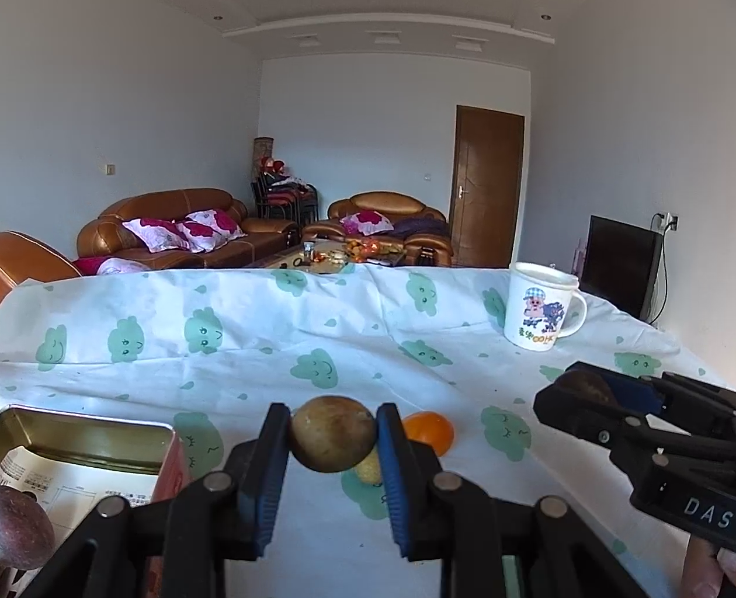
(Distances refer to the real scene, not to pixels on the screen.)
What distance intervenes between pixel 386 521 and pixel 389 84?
188.58 inches

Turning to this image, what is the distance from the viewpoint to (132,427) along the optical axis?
16.6cm

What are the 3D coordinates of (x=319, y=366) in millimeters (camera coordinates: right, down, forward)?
(-48, 67, 348)

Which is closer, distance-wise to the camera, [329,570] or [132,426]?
[329,570]

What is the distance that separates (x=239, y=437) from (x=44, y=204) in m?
2.628

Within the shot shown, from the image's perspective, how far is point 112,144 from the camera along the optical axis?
7.026ft

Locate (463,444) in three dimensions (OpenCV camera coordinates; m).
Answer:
(0.074, 0.107, 0.247)

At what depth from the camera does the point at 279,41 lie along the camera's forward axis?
3.491 meters

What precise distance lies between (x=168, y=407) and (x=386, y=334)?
10.57 inches

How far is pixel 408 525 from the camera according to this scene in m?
0.067

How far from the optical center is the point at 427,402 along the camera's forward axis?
0.979 ft

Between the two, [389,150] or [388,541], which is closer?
[388,541]

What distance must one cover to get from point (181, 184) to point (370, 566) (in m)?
3.721

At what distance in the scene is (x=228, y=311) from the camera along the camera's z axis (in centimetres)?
38.7

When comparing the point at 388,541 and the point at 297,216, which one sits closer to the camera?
the point at 388,541

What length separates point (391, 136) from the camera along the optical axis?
4.181 metres

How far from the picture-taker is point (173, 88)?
2661 mm

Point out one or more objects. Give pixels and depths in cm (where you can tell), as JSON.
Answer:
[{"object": "round brown-green fruit", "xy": [333, 431], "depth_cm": 10.1}, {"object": "small yellowish fruit", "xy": [368, 468]}, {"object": "purplish-brown fruit", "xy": [13, 527]}, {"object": "open tin", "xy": [86, 442], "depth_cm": 16.6}]
